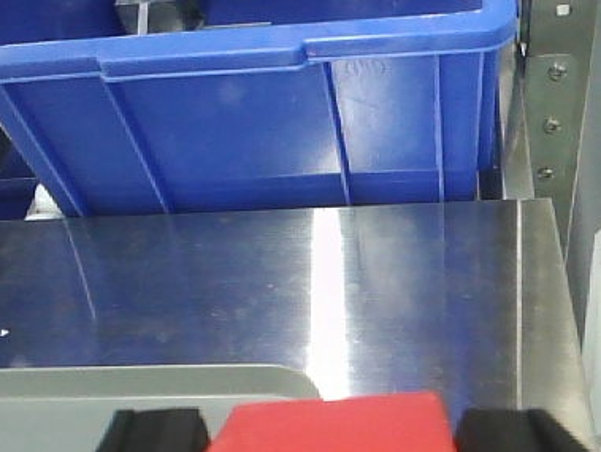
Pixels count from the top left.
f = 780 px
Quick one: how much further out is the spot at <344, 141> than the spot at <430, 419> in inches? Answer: ~16.4 inches
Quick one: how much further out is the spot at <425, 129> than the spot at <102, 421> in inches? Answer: ~2.8 inches
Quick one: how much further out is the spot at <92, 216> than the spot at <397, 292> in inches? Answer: ~4.7 inches
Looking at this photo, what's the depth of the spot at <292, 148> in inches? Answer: ~21.0 inches
